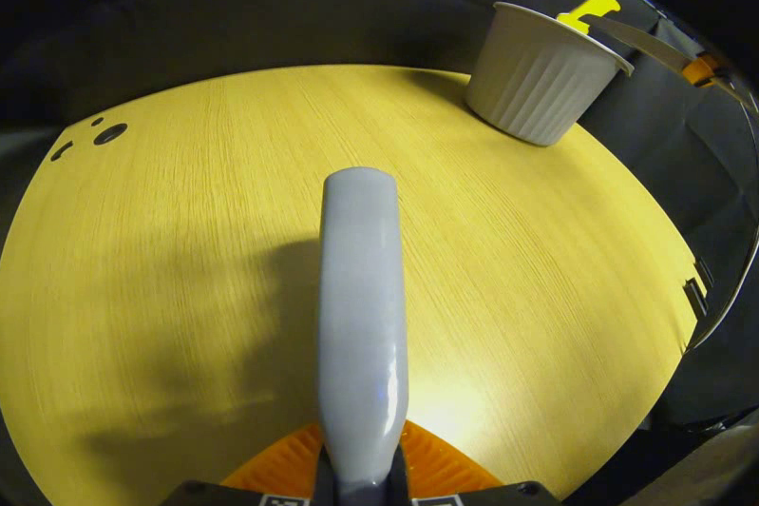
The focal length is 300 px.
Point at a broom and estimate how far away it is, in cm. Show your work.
Position in the image: (362, 317)
Edges: (318, 394), (407, 394)
Apparent size = 407 - 318 = 89 px
Physical size ~ 3.0 cm
Distance from the camera = focal length * physical size / apparent size = 300 * 3.0 / 89 = 10.1 cm
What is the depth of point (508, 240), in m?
0.22
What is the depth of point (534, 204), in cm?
24.9
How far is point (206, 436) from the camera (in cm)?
13.5
